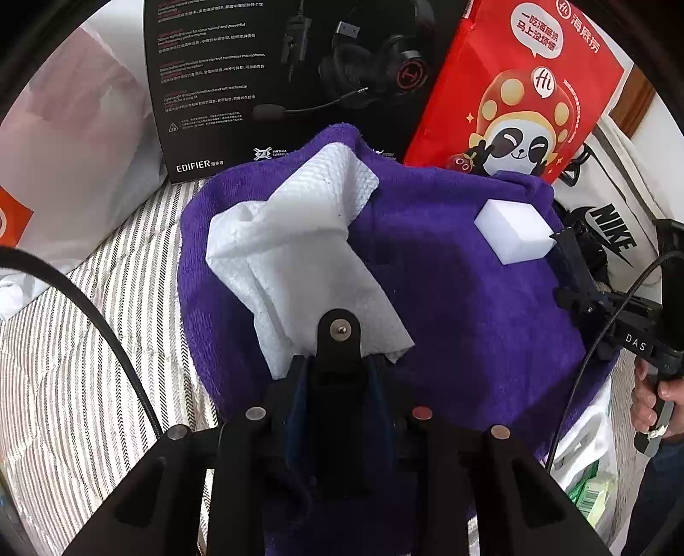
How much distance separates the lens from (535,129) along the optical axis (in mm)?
165

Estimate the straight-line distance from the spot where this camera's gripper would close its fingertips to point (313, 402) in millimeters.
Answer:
32

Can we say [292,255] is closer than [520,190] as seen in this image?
Yes

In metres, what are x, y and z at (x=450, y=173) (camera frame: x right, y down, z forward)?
(0.090, -0.098, 0.181)

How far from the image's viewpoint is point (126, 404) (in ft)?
0.334

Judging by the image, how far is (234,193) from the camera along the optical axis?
5.32 inches

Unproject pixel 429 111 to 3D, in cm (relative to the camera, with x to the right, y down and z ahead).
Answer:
(7.5, -15.1, 16.6)

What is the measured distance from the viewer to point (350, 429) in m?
0.094

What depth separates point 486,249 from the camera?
19.3 cm

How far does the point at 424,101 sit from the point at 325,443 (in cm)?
23.7

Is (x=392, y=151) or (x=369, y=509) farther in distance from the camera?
(x=392, y=151)

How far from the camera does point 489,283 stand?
6.96 inches

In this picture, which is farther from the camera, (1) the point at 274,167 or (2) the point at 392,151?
(2) the point at 392,151

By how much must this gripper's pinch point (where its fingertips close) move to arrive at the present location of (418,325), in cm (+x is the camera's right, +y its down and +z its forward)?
(4.7, -1.8, 1.8)

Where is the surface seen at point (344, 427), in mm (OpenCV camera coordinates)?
(3, 52, 95)

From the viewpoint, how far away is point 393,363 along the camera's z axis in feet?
0.441

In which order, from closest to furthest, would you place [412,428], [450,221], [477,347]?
[412,428] → [477,347] → [450,221]

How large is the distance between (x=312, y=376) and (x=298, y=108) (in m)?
0.174

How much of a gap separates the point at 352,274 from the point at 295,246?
0.093ft

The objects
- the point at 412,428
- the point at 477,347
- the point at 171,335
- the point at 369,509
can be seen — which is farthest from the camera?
the point at 477,347

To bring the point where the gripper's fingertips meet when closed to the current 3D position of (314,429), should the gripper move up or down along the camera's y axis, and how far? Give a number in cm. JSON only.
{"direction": "down", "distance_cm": 2.0}

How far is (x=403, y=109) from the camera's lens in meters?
0.165

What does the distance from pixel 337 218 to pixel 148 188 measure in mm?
169

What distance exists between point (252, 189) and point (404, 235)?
0.107 meters

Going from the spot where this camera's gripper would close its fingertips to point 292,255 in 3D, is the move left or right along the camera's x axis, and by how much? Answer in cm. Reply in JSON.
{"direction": "left", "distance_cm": 1.9}

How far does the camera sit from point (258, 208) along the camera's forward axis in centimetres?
10.1

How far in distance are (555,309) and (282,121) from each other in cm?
28.4
